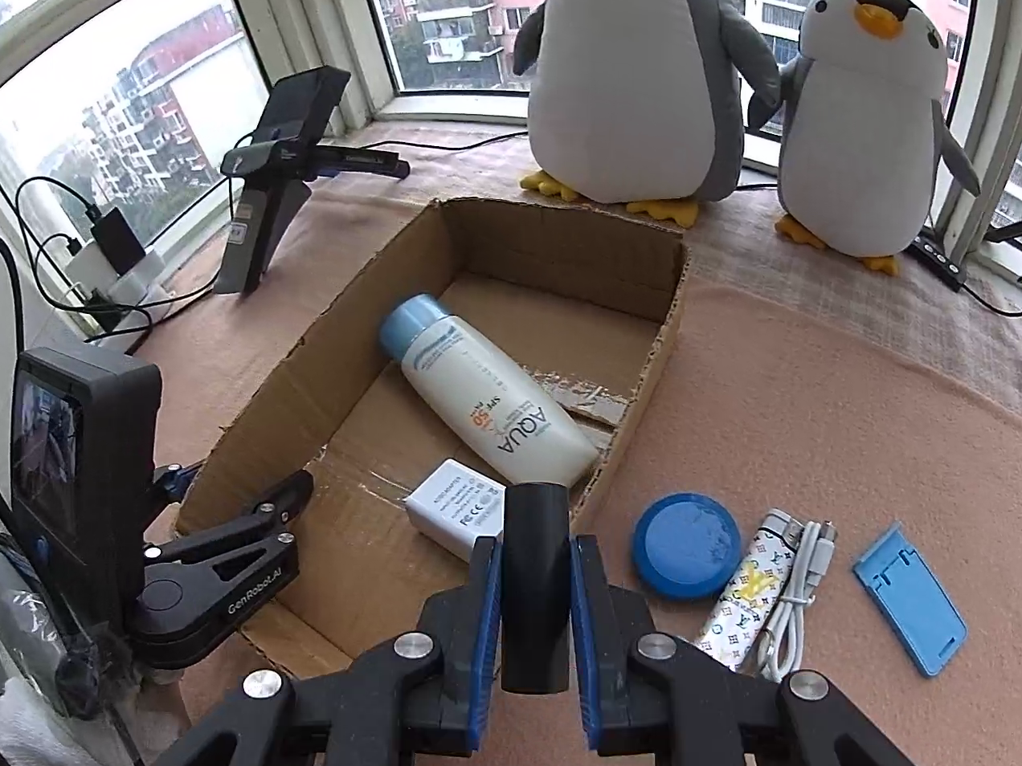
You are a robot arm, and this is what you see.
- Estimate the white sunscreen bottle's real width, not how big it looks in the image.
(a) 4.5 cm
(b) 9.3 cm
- (a) 4.5 cm
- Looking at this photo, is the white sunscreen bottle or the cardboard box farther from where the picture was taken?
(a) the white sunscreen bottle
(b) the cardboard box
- (b) the cardboard box
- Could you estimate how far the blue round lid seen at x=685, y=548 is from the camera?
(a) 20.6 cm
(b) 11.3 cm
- (a) 20.6 cm
